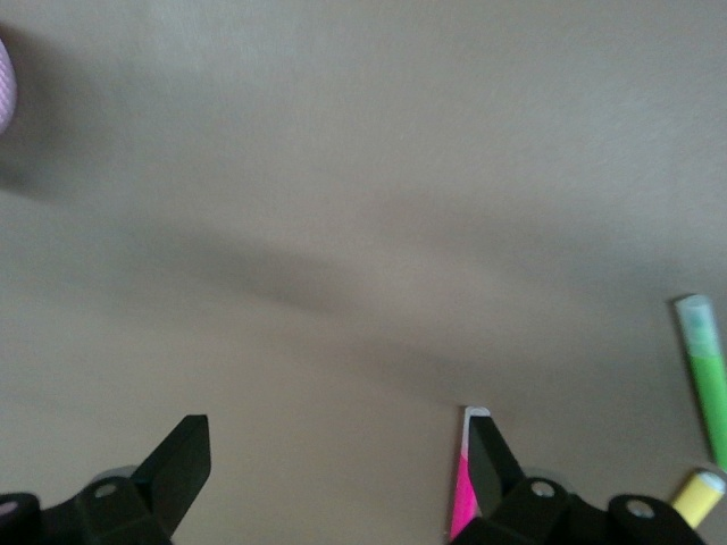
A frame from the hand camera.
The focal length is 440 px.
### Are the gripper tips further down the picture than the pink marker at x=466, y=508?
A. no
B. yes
A.

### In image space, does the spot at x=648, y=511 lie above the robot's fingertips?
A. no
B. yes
A.

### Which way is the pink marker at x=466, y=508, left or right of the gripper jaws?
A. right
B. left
A.

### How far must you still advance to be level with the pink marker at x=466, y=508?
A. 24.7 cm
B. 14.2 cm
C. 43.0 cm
B.

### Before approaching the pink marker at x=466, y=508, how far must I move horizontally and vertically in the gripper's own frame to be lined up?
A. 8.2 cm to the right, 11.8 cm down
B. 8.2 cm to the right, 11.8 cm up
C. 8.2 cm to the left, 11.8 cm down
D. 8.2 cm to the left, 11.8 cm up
A.

